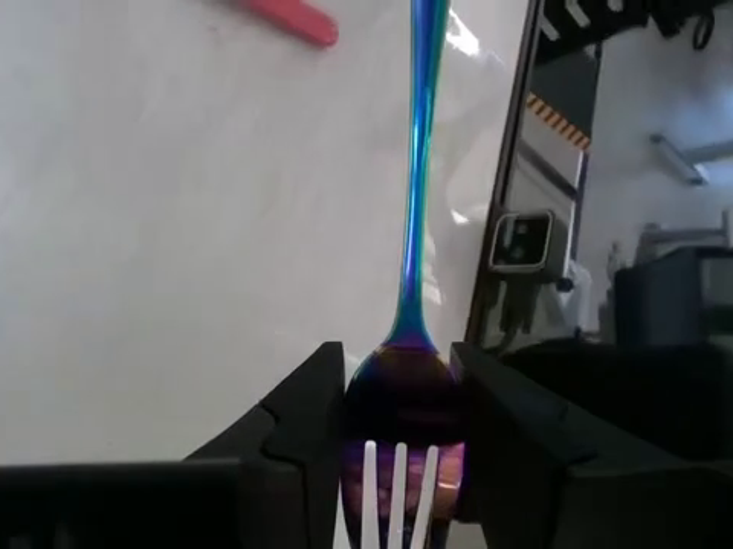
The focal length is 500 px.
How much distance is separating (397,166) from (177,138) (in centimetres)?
15.1

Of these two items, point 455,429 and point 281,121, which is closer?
point 455,429

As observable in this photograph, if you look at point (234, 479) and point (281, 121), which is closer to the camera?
point (234, 479)

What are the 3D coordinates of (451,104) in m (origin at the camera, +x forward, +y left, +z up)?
(0.374, -0.063, 0.128)

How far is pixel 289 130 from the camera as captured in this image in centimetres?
28.7

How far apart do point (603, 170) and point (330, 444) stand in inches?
123.89

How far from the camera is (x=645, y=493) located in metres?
0.044

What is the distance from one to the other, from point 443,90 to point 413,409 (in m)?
0.327

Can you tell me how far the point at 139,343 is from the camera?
0.230 meters

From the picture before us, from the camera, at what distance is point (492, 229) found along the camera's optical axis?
1.316 feet

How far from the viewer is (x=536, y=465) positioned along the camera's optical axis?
0.064m

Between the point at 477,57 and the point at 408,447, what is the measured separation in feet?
1.255

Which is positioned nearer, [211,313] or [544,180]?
[211,313]

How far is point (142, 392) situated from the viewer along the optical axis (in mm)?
230

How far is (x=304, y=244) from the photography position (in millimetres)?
294

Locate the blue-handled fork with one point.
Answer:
[417,214]

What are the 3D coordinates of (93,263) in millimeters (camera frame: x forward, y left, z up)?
(218, 123, 5)

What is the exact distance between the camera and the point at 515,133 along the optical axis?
0.428 metres
